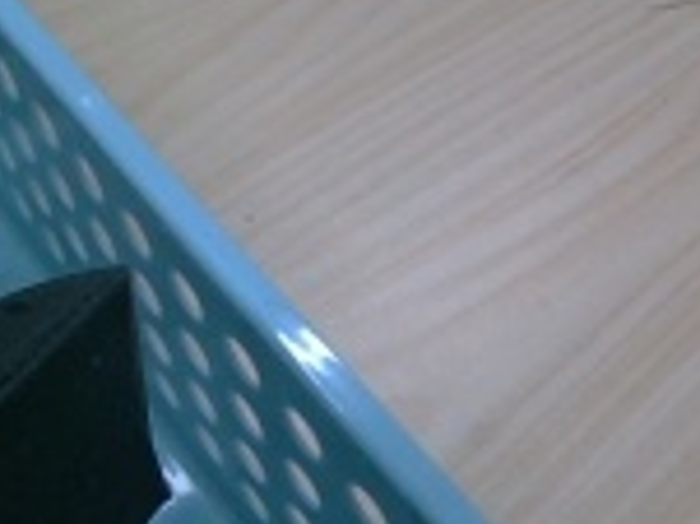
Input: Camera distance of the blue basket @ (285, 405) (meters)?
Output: 0.147 meters
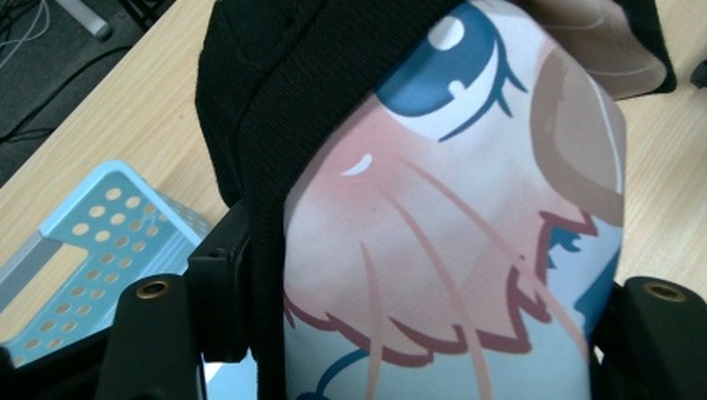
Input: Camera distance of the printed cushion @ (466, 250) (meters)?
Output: 0.048 meters
